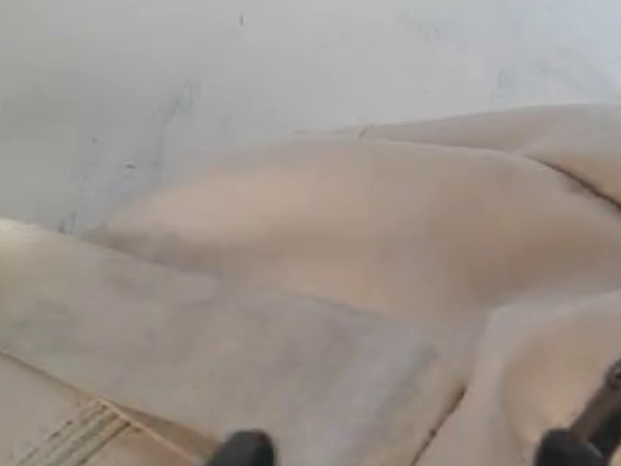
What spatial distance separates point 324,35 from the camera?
1.303ft

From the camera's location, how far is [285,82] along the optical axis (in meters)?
0.375

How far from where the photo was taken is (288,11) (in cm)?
39.5

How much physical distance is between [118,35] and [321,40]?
8.9cm

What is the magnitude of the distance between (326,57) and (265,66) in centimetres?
3.2

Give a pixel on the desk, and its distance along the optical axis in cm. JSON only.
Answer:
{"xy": [181, 9], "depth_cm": 37.1}

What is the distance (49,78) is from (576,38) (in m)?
0.280

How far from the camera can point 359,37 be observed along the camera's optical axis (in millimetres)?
406

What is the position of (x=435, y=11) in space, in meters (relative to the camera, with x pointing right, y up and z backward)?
(0.061, 0.108, -0.436)

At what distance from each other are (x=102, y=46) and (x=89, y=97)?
0.025m

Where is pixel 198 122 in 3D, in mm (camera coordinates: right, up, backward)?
(-42, 42, -347)

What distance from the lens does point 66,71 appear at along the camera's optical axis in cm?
33.5

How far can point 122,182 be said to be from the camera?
0.323 meters

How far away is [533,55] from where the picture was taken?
1.485 feet

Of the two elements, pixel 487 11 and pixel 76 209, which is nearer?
pixel 76 209

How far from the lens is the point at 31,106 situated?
0.323 m
